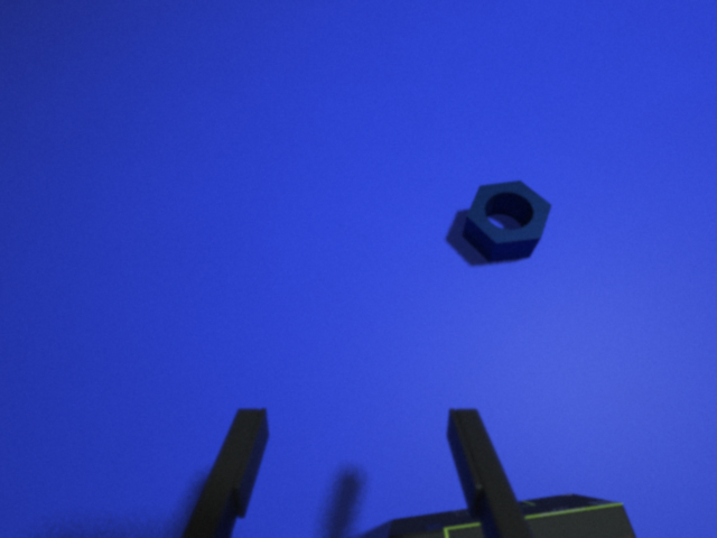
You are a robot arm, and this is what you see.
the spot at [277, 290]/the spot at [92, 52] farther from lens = The spot at [92, 52]
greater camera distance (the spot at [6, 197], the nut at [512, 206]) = The spot at [6, 197]
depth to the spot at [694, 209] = 20 centimetres
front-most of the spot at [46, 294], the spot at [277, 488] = The spot at [277, 488]
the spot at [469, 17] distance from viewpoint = 31 centimetres
